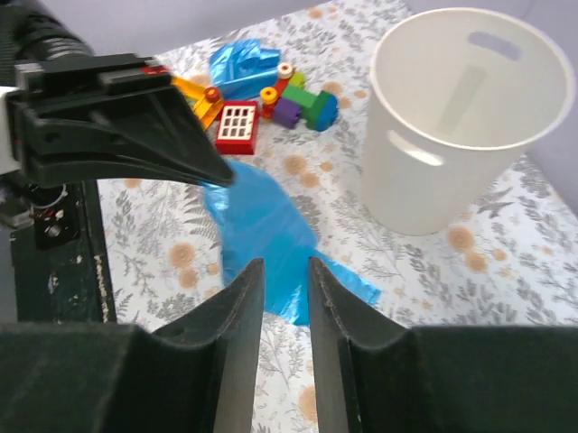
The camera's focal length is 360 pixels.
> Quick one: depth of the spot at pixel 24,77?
About 178 millimeters.
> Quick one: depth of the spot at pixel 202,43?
About 753 millimeters.
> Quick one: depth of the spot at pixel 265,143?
About 630 millimeters.
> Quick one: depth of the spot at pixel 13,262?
About 568 millimeters.
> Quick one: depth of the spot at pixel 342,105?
About 654 millimeters.
